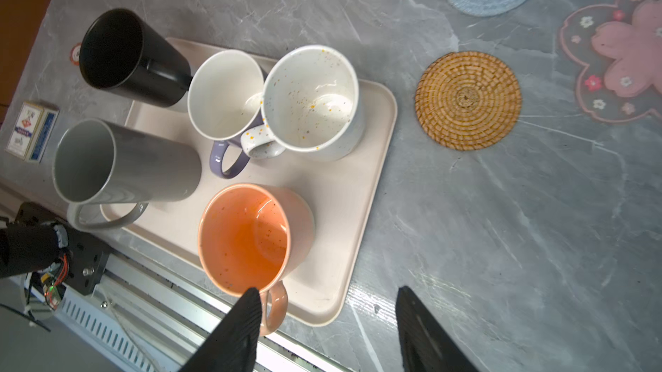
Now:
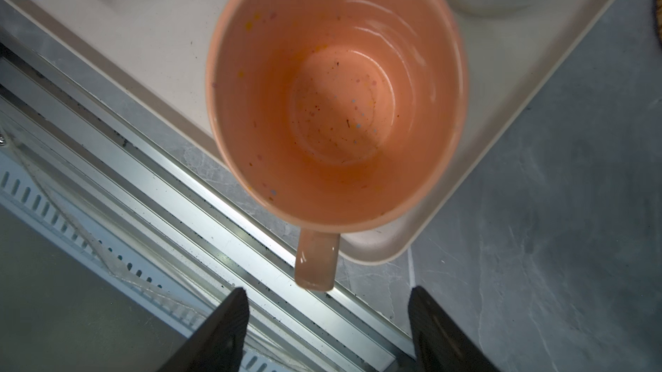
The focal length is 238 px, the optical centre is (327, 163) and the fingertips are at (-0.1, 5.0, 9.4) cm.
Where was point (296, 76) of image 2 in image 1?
[254, 222]
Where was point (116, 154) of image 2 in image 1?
[167, 294]
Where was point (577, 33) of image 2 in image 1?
[385, 151]
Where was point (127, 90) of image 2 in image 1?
[171, 252]
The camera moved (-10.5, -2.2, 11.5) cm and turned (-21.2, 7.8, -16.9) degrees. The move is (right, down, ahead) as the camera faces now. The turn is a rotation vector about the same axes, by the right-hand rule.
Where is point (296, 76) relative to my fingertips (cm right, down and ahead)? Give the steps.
Match in image 1: (254, 222)
Lens distortion: small
Corrected for the turn = (254, 222) rotated by (21.2, -7.8, 16.9) degrees = (216, 105)
Shift in x = 216 - 296 = -80 px
Pixels from centre = 216 - 327 = -111 px
Depth = (focal length * move right - pixels from centre * move ahead) / shift = (238 * (-10.5) - (-111) * 11.5) / (-80) = (-2499 - (-1276.5)) / (-80) = -1222.5 / (-80) = 15.3 cm
Right of the camera ~ -2.0 cm
Down from the camera ~ -5.2 cm
Offset = (right, down, depth) - fingertips = (-2.0, -5.2, 15.3) - (-0.1, 5.0, 9.4) = (-1.9, -10.2, 5.9) cm
If I closed now, would that point be between the fingertips? no
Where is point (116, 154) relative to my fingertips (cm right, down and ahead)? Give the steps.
Match in image 1: (167, 294)
Lens distortion: small
Corrected for the turn = (167, 294) rotated by (21.2, -7.8, 16.9) degrees = (113, 149)
Shift in y = 149 - 154 = -5 px, too small to triangulate
Depth by eye ~ 20.0 cm
Right of the camera = (x - centre x) * depth / focal length = (116 - 327) * 20.0 / 238 = -17.7 cm
Down from the camera = (y - centre y) * depth / focal length = (154 - 163) * 20.0 / 238 = -0.8 cm
Offset = (right, down, depth) - fingertips = (-17.7, -0.8, 20.0) - (-0.1, 5.0, 9.4) = (-17.6, -5.8, 10.6) cm
If I closed now, would that point be between the fingertips? no
